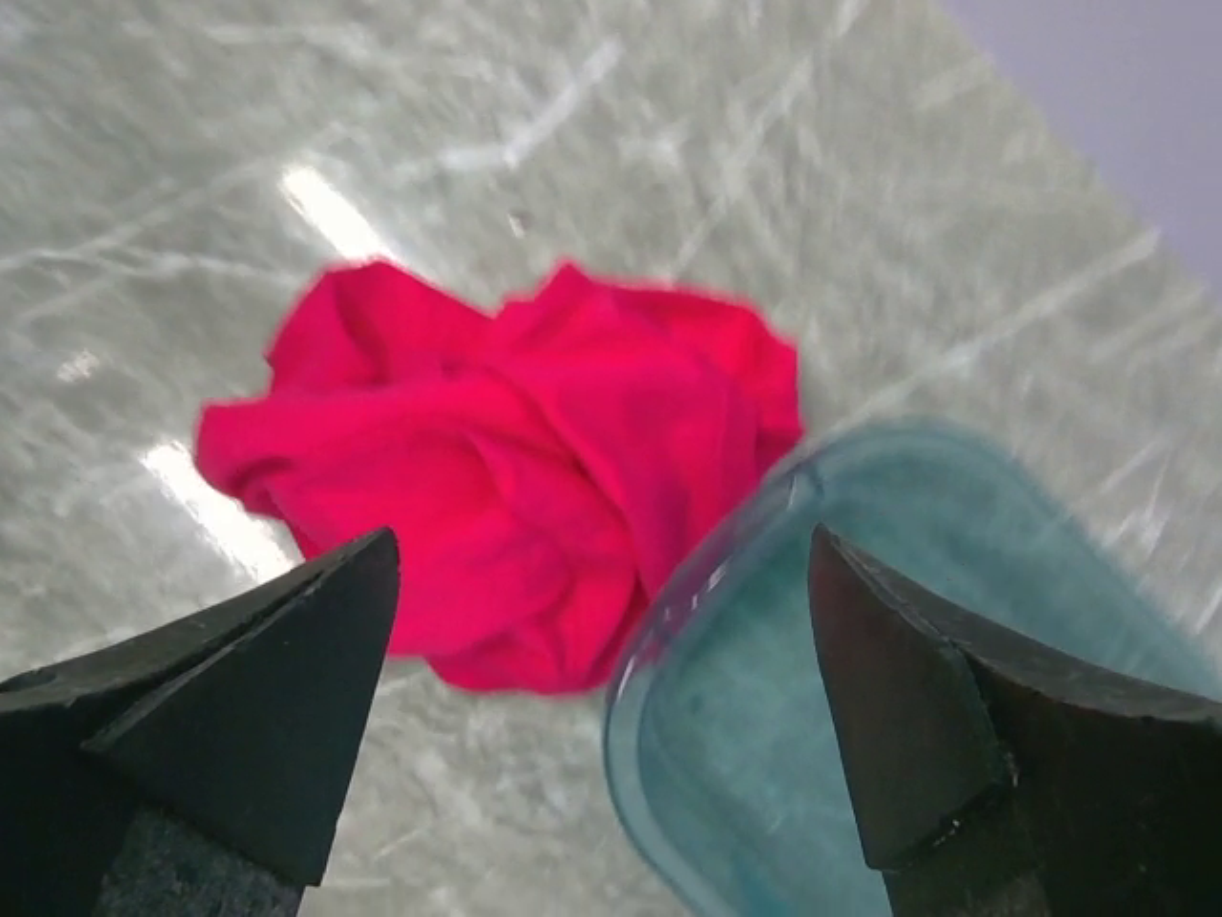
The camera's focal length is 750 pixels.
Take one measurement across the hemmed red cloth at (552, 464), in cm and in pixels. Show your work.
Real size ≈ 22.9 cm
Edges: (335, 270), (671, 570)
Size in the image = sqrt((671 - 335)^2 + (570 - 270)^2) = 450 px
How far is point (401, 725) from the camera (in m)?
0.396
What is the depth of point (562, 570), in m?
0.338
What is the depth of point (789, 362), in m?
0.381
